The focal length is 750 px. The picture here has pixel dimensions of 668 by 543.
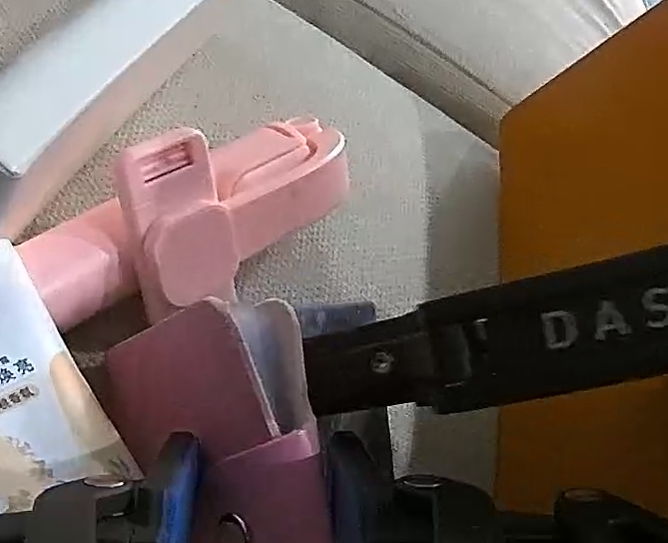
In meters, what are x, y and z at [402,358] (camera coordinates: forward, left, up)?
(0.136, -0.013, -0.016)

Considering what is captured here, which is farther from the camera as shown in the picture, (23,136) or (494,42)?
(494,42)

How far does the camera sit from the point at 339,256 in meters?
0.274

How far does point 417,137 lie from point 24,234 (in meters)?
0.194

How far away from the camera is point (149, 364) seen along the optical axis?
152 mm

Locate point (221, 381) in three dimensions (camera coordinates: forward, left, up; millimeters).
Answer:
(141, 21, -21)

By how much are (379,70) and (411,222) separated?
0.098 meters

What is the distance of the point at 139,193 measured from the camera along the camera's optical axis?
0.614ft

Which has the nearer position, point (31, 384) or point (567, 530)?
point (567, 530)

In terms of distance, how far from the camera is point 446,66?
1.251 feet

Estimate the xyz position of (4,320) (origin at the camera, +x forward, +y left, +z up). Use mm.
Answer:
(157, 73, -11)

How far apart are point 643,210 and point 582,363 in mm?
171

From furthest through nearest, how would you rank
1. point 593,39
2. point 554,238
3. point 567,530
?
point 593,39 > point 554,238 > point 567,530

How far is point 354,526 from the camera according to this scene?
0.105 metres

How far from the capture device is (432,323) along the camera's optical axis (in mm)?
133

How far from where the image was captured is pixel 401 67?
36.9cm

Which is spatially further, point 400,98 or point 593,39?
point 593,39

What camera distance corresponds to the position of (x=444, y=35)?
38.8cm

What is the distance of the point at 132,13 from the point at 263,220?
0.070m

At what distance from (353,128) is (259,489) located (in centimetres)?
20.8

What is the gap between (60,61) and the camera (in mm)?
175

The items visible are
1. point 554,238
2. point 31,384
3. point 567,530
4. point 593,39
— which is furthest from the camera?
point 593,39

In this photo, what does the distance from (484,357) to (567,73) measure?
0.261 metres
